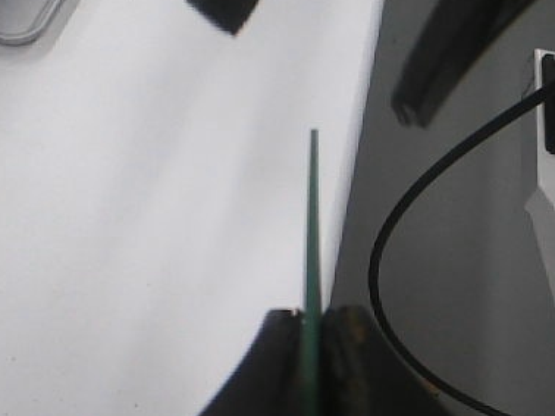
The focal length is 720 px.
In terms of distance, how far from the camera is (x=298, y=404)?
3.73 inches

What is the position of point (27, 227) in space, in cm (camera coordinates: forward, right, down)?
(34.3, -11.6, 0.9)

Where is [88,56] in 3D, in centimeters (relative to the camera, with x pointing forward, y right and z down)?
(40.7, -10.5, -8.5)

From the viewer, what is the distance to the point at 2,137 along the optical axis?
369 millimetres

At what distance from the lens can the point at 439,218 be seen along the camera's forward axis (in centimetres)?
134.1

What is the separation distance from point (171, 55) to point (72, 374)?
0.193 m

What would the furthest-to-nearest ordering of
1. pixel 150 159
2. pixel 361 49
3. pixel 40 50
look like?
pixel 361 49 → pixel 40 50 → pixel 150 159

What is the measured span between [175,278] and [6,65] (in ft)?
0.515

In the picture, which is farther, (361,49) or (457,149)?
(361,49)

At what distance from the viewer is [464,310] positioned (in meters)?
1.241

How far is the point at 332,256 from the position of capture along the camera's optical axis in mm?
361

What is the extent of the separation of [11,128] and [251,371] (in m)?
0.309

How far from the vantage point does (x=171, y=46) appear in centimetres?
42.1

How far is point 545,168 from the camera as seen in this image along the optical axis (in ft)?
1.344

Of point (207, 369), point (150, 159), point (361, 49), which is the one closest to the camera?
point (207, 369)

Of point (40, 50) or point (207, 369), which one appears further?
point (40, 50)

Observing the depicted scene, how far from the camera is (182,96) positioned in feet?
1.315

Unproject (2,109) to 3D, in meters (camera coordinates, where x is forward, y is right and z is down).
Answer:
(0.379, -0.141, -0.051)

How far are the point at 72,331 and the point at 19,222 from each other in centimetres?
6.2

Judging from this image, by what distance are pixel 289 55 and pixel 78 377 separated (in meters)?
0.223

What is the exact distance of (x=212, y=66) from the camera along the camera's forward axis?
1.366 feet

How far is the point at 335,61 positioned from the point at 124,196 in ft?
0.514
